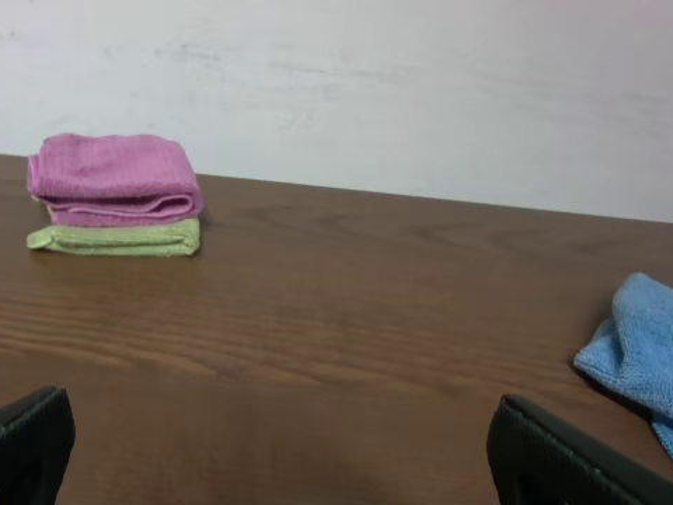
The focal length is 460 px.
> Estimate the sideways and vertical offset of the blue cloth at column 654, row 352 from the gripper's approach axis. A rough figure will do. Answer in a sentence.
Move the gripper 28 centimetres to the right and 15 centimetres down.
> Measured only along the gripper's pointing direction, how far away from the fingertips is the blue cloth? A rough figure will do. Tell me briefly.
Looks like 20 centimetres.
